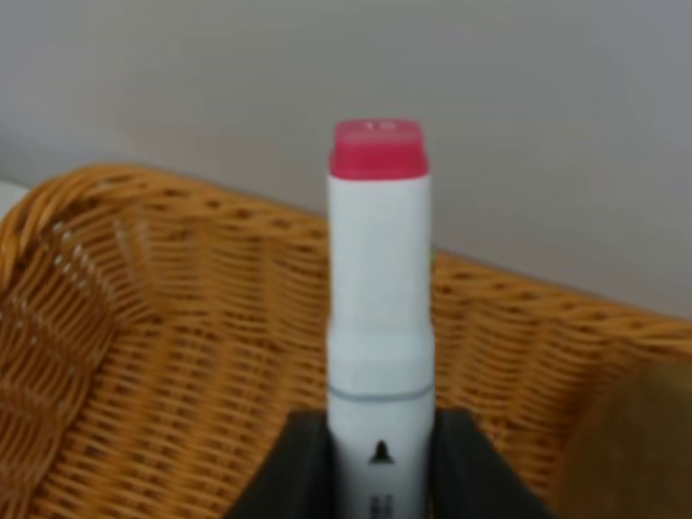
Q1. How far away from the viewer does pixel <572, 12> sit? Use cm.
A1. Close to 19.9 centimetres.

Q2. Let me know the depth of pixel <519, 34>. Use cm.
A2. I'd say 21.0 centimetres.

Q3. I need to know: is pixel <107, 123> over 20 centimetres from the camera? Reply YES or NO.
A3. YES

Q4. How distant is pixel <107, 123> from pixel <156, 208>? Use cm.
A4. Roughly 5.6 centimetres in a straight line.

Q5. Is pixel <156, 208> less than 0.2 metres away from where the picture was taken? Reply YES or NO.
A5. NO

